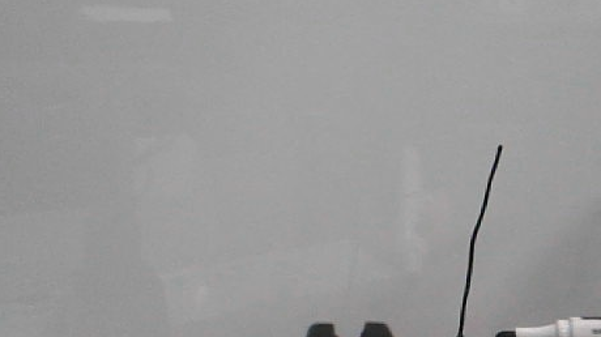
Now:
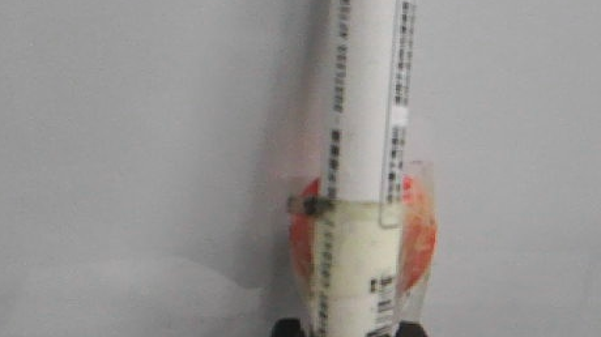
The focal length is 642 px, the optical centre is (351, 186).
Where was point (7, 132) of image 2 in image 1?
out of view
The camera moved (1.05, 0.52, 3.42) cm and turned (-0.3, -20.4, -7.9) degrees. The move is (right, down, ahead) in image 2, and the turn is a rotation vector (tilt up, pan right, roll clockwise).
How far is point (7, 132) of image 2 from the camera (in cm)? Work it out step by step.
Same point in image 1: out of view, so can't triangulate
Depth by eye ≈ 11.7 cm
